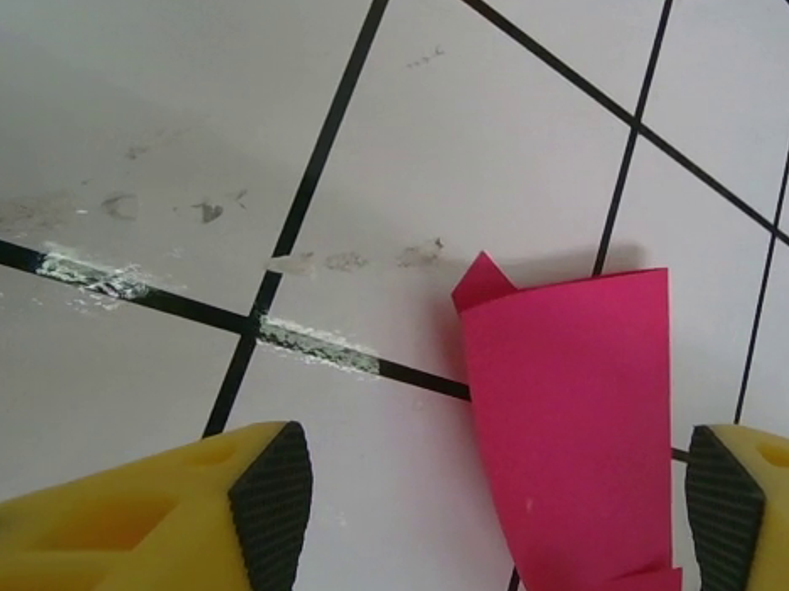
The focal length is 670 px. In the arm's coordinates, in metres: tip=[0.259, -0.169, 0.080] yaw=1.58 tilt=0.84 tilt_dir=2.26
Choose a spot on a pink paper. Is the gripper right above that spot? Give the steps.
Pink paper: at (568, 357)
Going straight down, the gripper lands at: (285, 371)
Gap right in the image ≈ 0.081 m
Gap up in the image ≈ -0.006 m (measured in the arm's xy plane; from this camera angle, the point appears above the landing spot)
Image right, in the arm's axes = (cos(yaw), sin(yaw)) = (cos(1.58), sin(1.58)) = (-0.009, 1.000)
Image up, in the arm's axes = (-sin(yaw), cos(yaw)) = (-1.000, -0.009)
Move = gap right * image right + gap up * image up = 0.081 * (-0.009, 1.000) + (-0.006) * (-1.000, -0.009) = (0.005, 0.081) m
New position = tip + move = (0.259, -0.169) + (0.005, 0.081) = (0.264, -0.088) m
Length of the move = sqrt(0.005^2 + 0.081^2) = 0.081 m
Lined up (within 0.02 m)? 0.081 >= 0.02, so no
